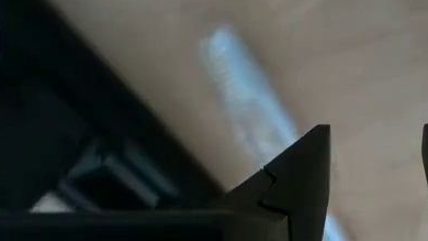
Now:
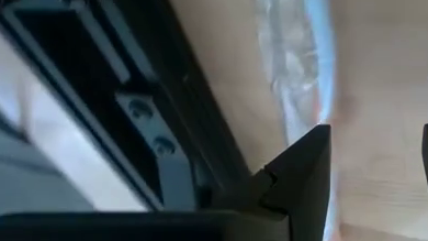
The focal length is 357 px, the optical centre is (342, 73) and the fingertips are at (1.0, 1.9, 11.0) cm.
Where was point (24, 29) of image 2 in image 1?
[76, 191]
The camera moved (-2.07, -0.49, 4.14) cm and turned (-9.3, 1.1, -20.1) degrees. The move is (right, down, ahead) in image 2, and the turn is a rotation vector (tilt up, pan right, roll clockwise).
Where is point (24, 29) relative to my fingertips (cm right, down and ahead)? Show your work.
In image 1: (76, 191)
Lens distortion: small
Corrected for the turn = (76, 191) rotated by (9.3, -1.1, 20.1) degrees = (56, 34)
Shift in x = 56 − 24 = 32 px
Pixels from centre = 56 − 342 = -286 px
Depth = (focal length × move right − pixels from centre × move ahead) ÷ shift = (357 × (-2.07) − (-286) × 4.14) ÷ 32 = (-738.99 − (-1184.04)) ÷ 32 = 445.05 ÷ 32 = 13.9 cm
Right of the camera ≈ -12.6 cm
Down from the camera ≈ -1.8 cm
Offset = (right, down, depth) − fingertips = (-12.6, -1.8, 13.9) − (1.0, 1.9, 11.0) = (-13.6, -3.7, 2.9) cm
Is that point where the fingertips would close? no
